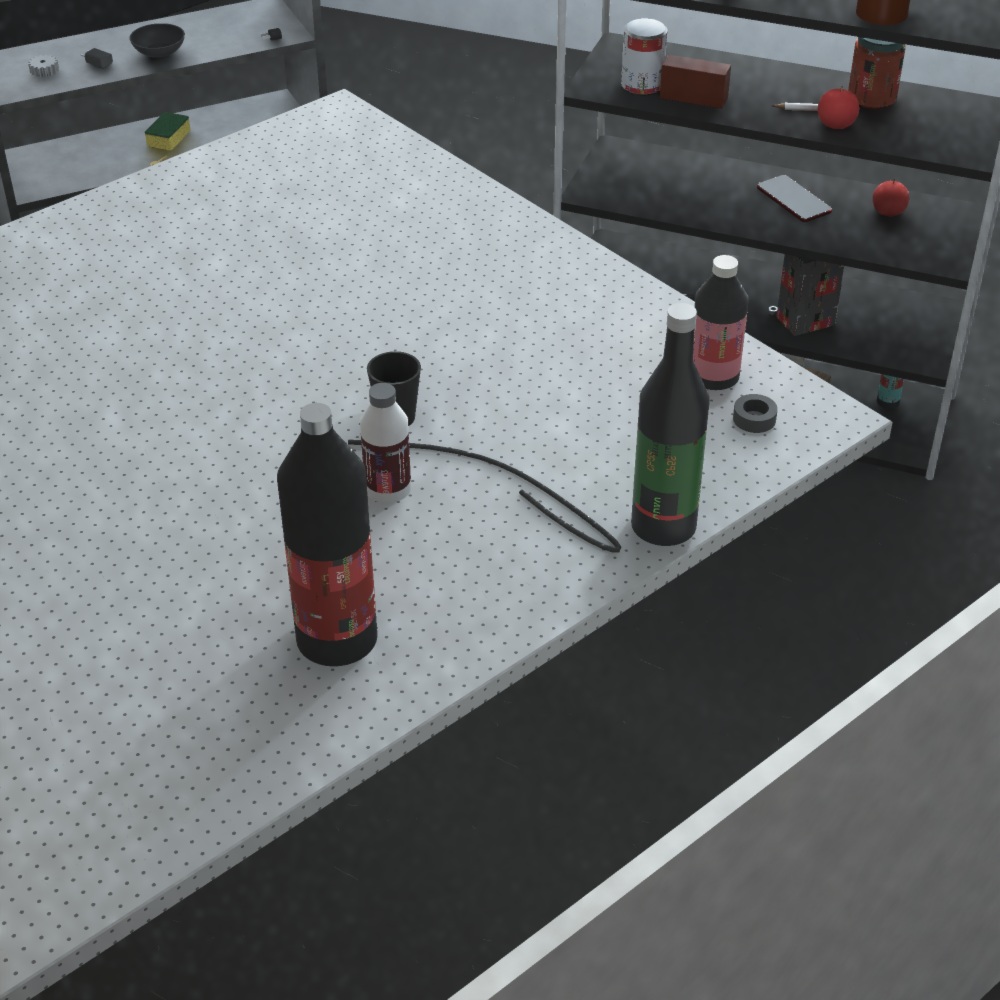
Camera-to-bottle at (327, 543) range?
The camera is 1.68 meters from the bottle at (327, 543).
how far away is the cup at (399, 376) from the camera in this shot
2.10 meters from the camera.
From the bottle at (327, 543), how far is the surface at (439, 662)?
Best guess: 0.21 meters.
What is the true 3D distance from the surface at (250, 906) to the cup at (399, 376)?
Approximately 0.86 meters.
